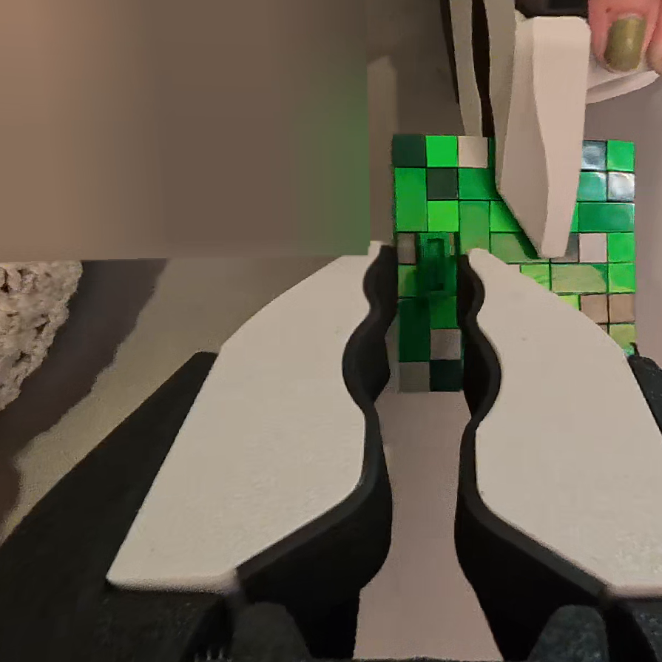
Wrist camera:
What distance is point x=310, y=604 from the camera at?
73 mm
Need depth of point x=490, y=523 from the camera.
68 mm
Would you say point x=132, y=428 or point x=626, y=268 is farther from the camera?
Point x=626, y=268
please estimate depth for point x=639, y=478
70 mm
